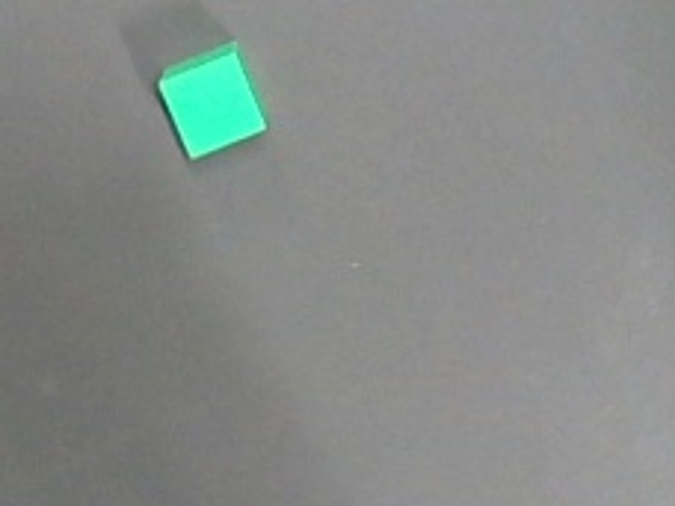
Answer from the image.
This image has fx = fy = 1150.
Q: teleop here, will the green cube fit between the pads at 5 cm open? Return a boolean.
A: True
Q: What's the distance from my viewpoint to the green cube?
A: 50.7 cm.
